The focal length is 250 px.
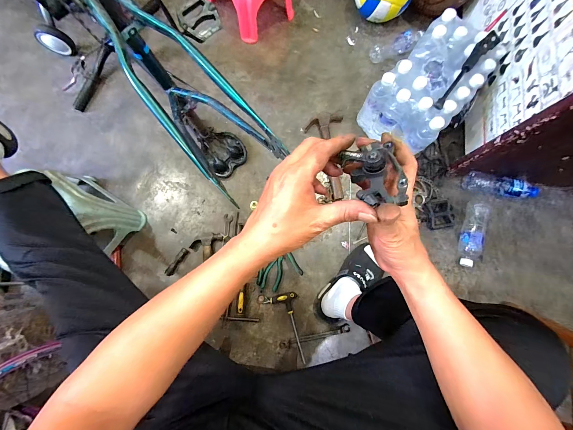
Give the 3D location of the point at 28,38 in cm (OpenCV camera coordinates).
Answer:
(-99.9, -68.1, 96.4)

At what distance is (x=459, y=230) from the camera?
2.684 ft

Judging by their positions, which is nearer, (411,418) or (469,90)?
(411,418)

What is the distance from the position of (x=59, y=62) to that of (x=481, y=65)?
141.7 cm

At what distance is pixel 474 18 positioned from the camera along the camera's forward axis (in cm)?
88.6

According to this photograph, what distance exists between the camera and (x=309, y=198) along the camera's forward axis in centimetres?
24.6

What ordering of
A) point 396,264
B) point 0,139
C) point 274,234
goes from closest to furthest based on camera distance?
point 274,234 < point 396,264 < point 0,139

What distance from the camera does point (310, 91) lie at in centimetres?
93.5

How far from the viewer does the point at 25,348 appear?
53.8cm

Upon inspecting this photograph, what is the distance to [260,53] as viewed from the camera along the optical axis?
94.7cm

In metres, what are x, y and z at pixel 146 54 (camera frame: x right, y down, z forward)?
(-0.277, -0.318, 0.493)

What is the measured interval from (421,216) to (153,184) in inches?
35.63

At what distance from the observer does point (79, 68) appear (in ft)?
2.924

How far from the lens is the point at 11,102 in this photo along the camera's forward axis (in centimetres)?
90.8

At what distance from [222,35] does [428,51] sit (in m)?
0.770

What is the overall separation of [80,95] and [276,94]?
0.707 metres

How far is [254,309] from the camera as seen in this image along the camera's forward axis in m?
0.770

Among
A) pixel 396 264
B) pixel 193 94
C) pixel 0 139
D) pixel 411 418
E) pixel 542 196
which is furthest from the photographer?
pixel 542 196

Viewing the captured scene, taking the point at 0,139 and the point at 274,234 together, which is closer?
the point at 274,234

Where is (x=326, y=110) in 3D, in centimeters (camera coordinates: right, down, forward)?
(14.0, -36.9, 88.3)

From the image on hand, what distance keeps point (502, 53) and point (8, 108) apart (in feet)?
5.396

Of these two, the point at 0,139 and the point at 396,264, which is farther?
the point at 0,139

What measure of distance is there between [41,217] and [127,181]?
1.164 ft
